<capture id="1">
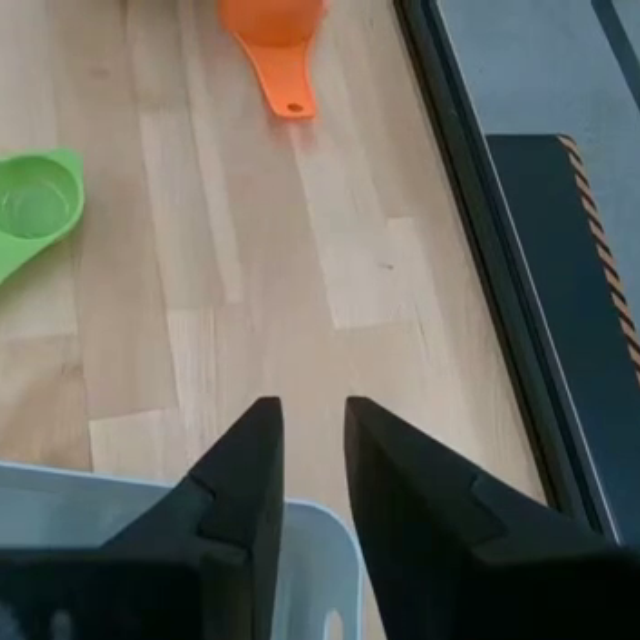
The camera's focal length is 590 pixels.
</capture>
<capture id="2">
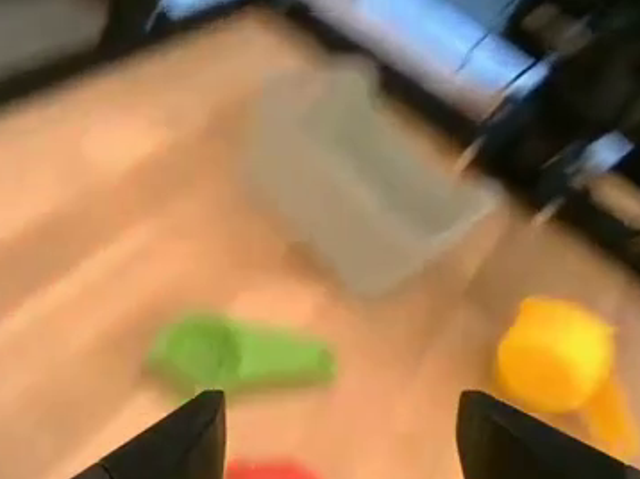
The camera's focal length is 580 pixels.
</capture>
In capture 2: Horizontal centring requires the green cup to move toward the right.
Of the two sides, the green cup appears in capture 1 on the left.
